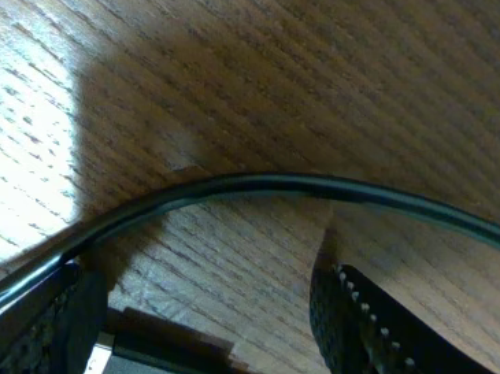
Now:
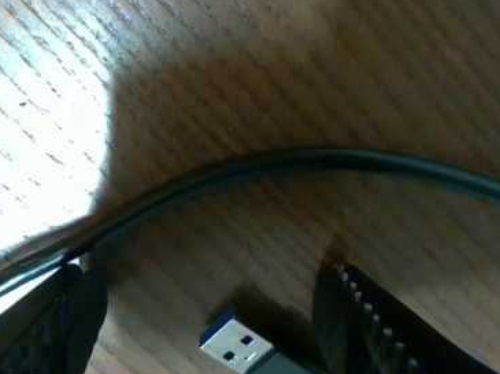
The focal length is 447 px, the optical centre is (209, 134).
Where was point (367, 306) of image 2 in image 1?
on the gripper
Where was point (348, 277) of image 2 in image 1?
on the gripper
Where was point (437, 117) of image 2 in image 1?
[250, 50]
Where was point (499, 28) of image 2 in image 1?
out of view
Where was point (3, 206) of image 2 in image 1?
out of view
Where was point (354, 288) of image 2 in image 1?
on the gripper
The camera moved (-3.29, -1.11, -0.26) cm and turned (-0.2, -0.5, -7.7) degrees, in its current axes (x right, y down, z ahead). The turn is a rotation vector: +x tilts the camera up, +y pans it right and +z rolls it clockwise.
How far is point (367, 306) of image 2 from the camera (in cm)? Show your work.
Same point in image 1: it moves with the camera, so can't triangulate
Depth by eye ≈ 7.5 cm
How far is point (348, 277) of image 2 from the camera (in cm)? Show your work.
Same point in image 1: it moves with the camera, so can't triangulate
Depth by eye ≈ 8.6 cm
